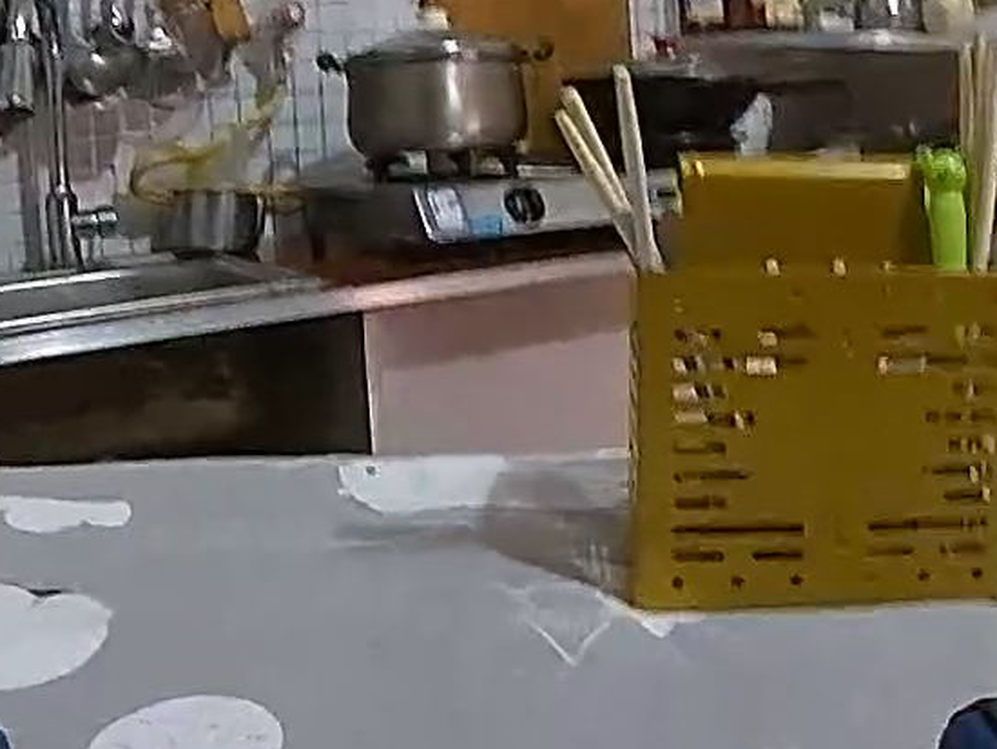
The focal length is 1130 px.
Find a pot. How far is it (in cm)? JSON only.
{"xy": [423, 95], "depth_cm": 140.8}
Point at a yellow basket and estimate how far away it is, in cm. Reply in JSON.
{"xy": [834, 430], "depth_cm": 38.9}
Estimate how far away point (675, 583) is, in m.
0.41
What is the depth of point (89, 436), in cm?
113.1
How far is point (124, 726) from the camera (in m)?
0.33
